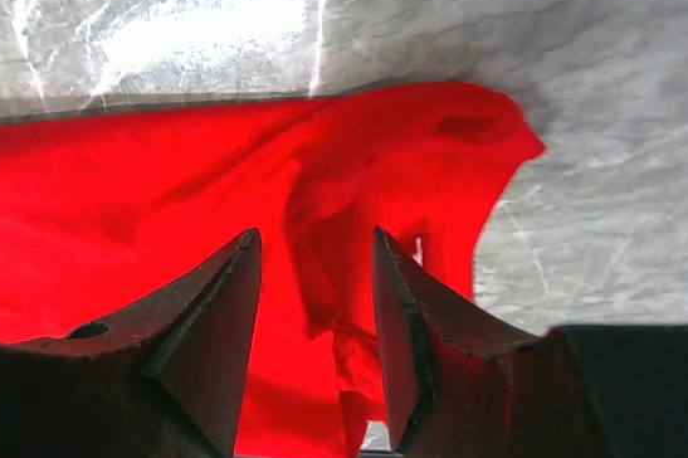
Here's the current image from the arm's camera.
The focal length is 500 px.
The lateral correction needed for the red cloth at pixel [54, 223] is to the left.
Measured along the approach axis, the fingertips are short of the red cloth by 4.0 centimeters.
